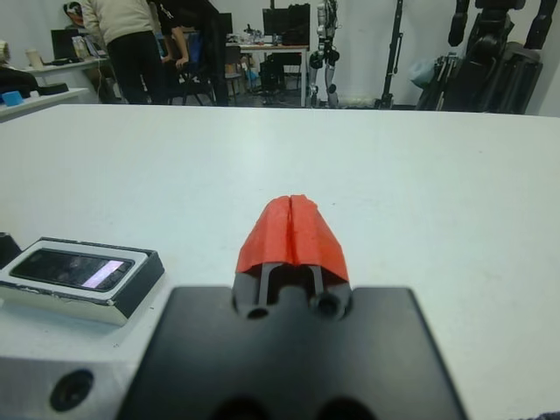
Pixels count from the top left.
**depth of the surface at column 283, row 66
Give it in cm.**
258.7cm.

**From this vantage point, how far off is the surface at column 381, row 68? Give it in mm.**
2018mm.

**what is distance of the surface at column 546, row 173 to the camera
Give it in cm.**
33.5cm.

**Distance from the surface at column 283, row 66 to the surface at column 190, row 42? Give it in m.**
1.077m.

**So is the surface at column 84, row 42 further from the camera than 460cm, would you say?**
Nope.

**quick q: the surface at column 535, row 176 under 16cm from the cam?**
Nope.

